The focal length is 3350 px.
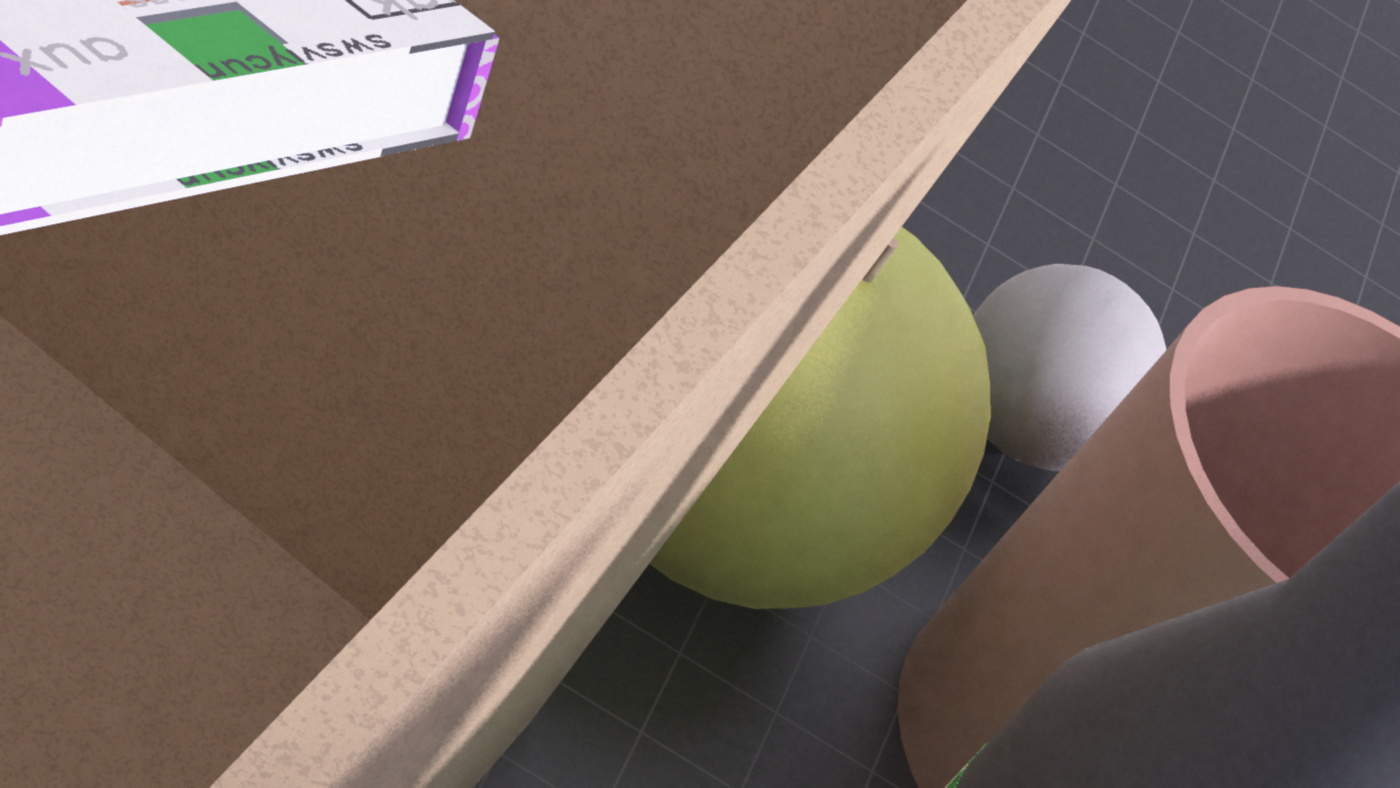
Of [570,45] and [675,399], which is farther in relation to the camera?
[570,45]

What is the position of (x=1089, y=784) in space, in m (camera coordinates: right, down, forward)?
(0.052, 0.052, 0.449)

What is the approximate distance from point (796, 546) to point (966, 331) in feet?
0.172

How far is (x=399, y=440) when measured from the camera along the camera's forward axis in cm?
57.1

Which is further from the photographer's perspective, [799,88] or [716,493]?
[716,493]

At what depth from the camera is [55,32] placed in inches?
13.35

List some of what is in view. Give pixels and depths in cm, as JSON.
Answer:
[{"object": "ball", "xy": [1061, 358], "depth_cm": 67.1}]

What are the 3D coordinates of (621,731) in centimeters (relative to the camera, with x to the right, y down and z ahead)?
(-1.4, 6.2, 61.3)

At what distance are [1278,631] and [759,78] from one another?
0.117 m

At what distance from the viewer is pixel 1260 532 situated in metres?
0.653

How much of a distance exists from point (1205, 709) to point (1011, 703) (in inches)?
6.78

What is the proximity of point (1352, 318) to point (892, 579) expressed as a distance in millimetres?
109

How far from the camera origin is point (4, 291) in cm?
60.0

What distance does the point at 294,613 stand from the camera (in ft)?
1.945

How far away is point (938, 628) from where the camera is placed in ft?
2.104

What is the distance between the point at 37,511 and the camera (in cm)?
58.2

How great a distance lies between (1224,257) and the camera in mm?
772

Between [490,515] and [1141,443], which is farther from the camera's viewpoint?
[1141,443]
